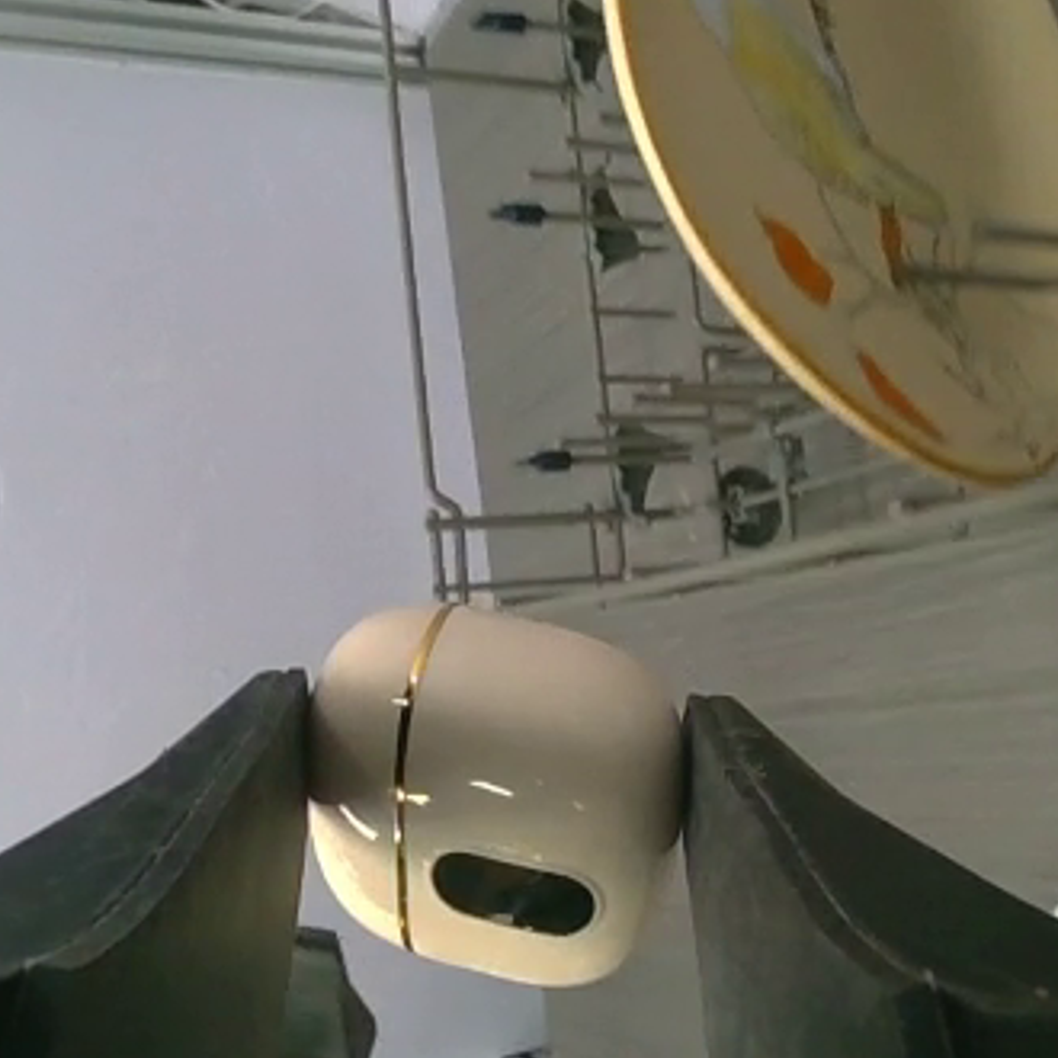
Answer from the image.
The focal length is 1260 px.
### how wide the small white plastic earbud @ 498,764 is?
about 4.0 cm

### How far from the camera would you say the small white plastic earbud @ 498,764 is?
about 13.0 cm

